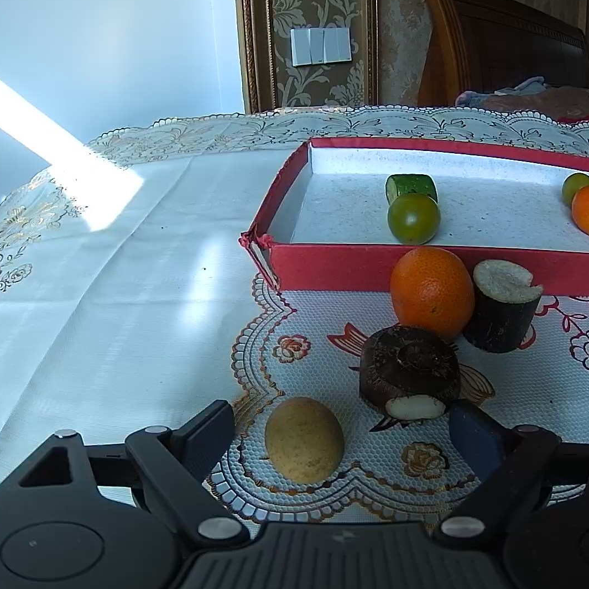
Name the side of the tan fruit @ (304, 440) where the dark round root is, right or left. right
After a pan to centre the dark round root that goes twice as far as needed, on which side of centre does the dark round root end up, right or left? left
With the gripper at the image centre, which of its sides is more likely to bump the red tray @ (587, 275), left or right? right
